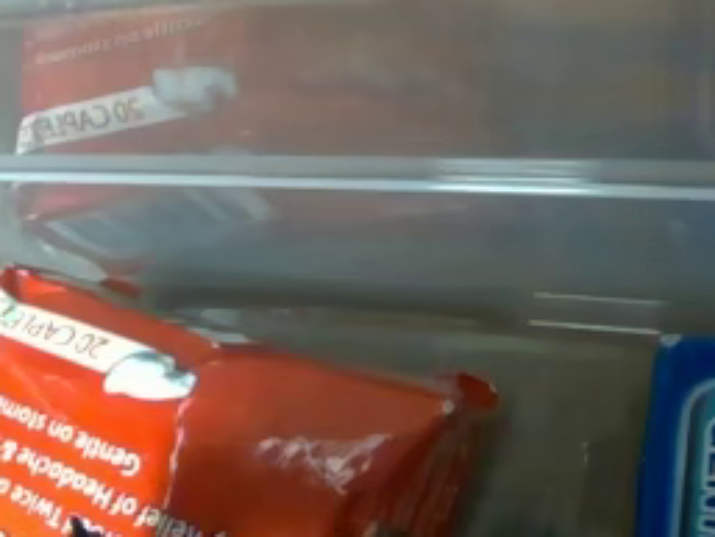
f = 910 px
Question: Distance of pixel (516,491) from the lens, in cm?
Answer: Pixel (516,491) sits about 13.3 centimetres away.

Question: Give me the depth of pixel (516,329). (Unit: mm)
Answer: Its depth is about 137 millimetres.

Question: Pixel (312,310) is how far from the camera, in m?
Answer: Maybe 0.146 metres.

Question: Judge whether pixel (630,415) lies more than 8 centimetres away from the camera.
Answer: Yes

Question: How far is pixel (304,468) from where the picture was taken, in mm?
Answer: I'd estimate 102 millimetres.

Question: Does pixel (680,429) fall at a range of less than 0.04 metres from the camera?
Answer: No

